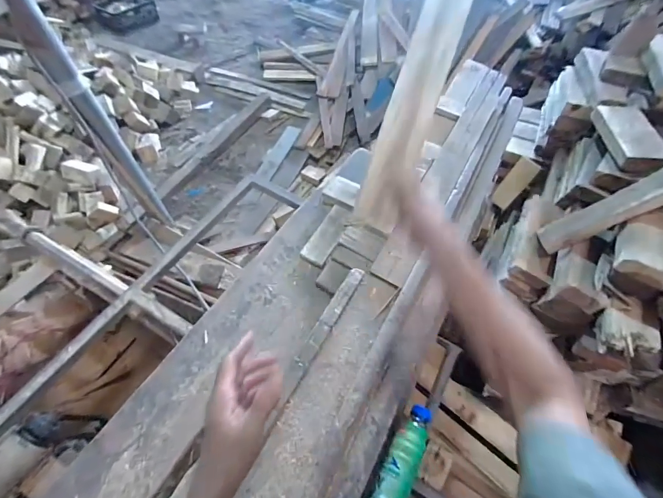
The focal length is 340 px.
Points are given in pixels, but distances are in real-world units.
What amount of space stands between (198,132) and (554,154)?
2.128 metres

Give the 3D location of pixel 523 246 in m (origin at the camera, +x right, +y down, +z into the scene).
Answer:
(0.454, -0.006, 0.808)

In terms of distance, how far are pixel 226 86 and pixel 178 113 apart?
0.429 metres

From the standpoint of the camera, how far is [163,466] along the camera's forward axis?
2.138 feet

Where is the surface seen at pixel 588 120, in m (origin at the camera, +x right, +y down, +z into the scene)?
(0.718, -0.357, 0.953)

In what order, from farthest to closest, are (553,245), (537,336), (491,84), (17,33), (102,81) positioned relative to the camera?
(102,81), (491,84), (17,33), (553,245), (537,336)

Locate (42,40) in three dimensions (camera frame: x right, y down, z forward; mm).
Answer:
(-860, -621, 1017)

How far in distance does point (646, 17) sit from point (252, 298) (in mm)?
1250

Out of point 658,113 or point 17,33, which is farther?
point 17,33

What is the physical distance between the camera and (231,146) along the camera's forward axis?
2.264 m

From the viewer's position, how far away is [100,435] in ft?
2.167

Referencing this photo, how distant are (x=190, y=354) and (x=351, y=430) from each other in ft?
1.263

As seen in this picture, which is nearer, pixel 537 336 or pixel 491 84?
pixel 537 336

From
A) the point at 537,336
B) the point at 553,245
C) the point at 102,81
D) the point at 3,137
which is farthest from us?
the point at 102,81

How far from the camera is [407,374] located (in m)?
0.723

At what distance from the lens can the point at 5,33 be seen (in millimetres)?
924

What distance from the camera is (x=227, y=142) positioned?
2266 mm

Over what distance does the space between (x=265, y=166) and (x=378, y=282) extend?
4.976 ft

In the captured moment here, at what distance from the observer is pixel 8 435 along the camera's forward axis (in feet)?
2.267

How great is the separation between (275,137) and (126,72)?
1113 millimetres

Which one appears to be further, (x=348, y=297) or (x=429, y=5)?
(x=348, y=297)

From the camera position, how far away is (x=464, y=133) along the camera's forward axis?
3.806ft

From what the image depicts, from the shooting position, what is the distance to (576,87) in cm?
98.3
